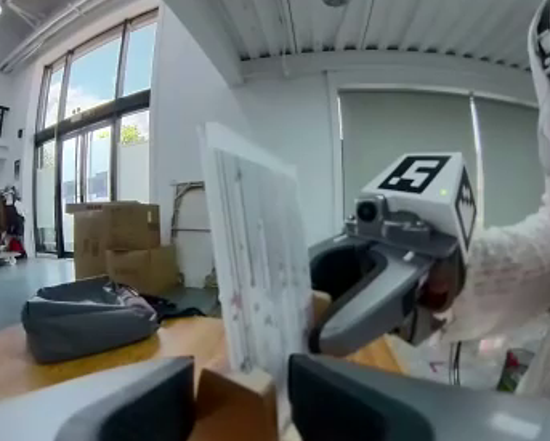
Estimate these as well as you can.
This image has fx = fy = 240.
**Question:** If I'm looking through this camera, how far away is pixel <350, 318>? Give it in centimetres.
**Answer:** 12.3 centimetres

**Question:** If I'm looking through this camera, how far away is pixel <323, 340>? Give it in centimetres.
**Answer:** 11.6 centimetres

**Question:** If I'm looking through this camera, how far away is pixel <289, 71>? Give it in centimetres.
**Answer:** 253.9 centimetres

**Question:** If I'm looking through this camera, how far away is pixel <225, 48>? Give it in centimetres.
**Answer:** 211.2 centimetres

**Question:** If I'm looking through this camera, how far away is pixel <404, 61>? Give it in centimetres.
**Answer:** 238.5 centimetres

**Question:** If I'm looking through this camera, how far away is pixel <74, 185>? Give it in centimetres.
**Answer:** 341.6 centimetres

